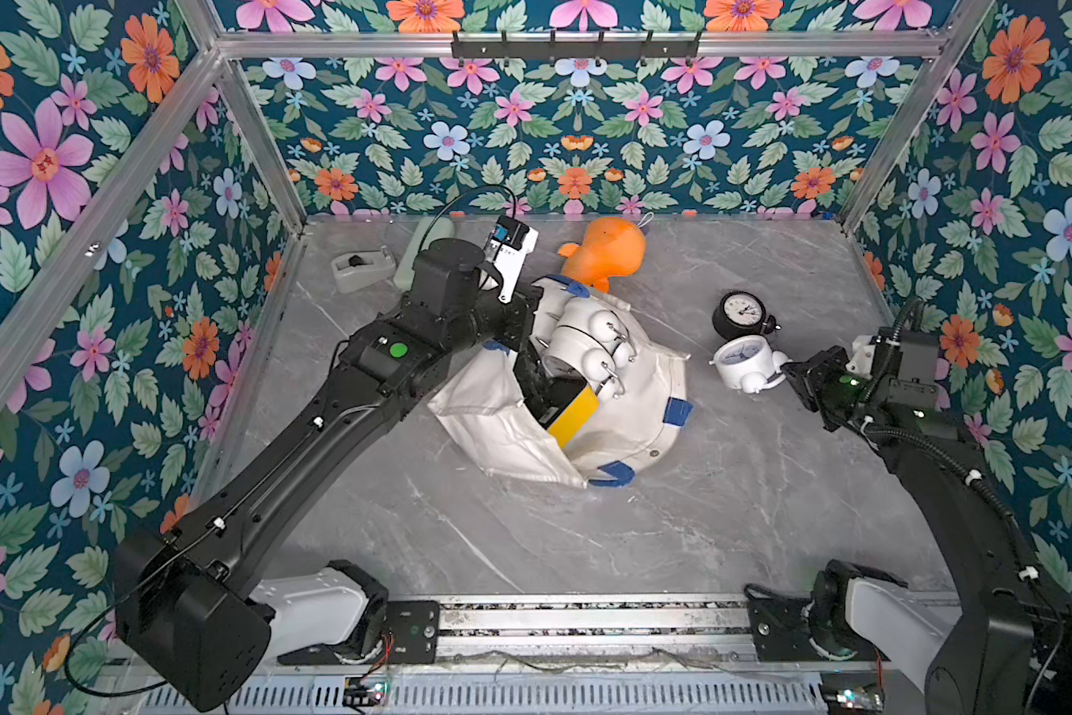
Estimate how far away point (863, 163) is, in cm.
115.7
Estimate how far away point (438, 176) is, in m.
1.188
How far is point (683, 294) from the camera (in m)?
1.109
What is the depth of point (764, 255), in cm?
116.5
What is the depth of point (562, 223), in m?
1.230
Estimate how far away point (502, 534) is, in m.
0.843
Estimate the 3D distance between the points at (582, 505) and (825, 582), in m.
0.332
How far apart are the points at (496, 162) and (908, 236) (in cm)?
79.9
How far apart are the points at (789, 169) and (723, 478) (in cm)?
63.4
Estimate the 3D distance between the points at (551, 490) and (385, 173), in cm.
69.8
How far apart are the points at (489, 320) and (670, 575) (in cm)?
47.0
